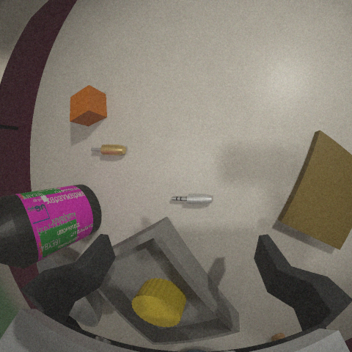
The image puts the bottle at (34,226) at a depth of 88 millimeters.
Going straight from the bottle at (34,226) to the tile at (327,193) covers 239 millimeters.
A string stretched from the tray at (158,267) to the plug at (194,198) would measure 85 millimeters.
